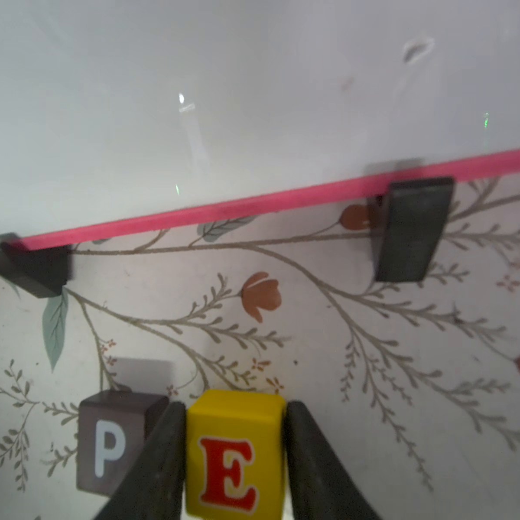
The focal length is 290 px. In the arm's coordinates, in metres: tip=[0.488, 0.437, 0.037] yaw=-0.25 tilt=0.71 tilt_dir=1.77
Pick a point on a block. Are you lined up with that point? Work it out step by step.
Block: at (235, 472)
Where the gripper would land if it went straight down: (237, 422)
Error right in the picture: about 0.003 m
Error up in the picture: about -0.008 m
Picture right, in the arm's axes = (cos(yaw), sin(yaw)) = (cos(-0.25), sin(-0.25)) = (0.969, -0.247)
Picture up, in the arm's axes = (-sin(yaw), cos(yaw)) = (0.247, 0.969)
Move = error right * picture right + error up * picture up = 0.003 * (0.969, -0.247) + (-0.008) * (0.247, 0.969) = (0.001, -0.008) m
Goal = tip + move = (0.488, 0.437) + (0.001, -0.008) = (0.489, 0.429) m
Length of the move = sqrt(0.001^2 + (-0.008)^2) = 0.008 m
Lined up (within 0.02 m)? 0.008 < 0.02, so yes
